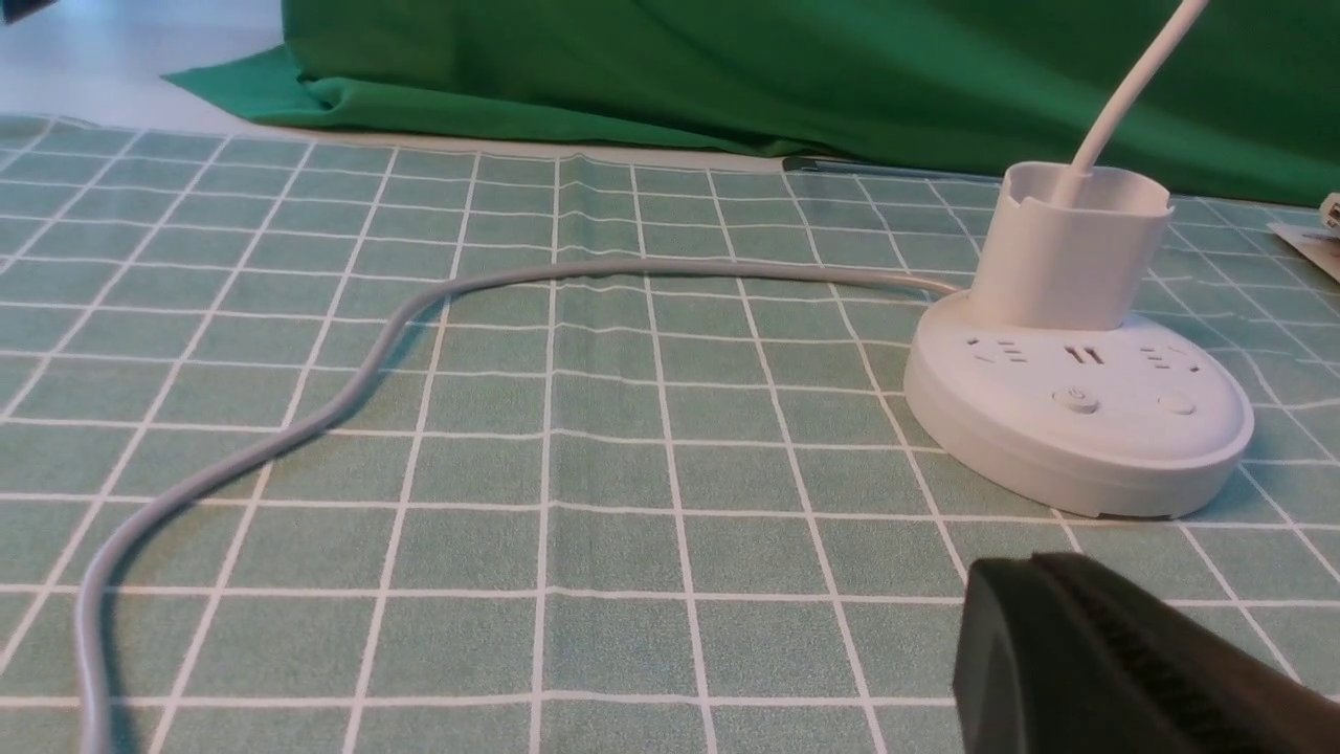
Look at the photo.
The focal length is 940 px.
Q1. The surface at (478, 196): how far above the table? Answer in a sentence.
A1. Measured up from the table, the surface at (478, 196) is at 0.000 m.

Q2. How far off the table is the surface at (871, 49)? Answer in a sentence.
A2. Measured up from the table, the surface at (871, 49) is at 0.069 m.

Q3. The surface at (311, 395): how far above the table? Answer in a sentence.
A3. Relative to the table, the height of the surface at (311, 395) is 0.000 m.

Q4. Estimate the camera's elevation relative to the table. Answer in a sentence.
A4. The camera is 0.226 m above the table.

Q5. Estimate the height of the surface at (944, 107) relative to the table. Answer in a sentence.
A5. The surface at (944, 107) is 0.040 m above the table.

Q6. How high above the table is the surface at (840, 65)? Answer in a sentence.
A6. Measured up from the table, the surface at (840, 65) is at 0.058 m.

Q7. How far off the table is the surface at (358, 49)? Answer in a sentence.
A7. The surface at (358, 49) is 0.037 m above the table.

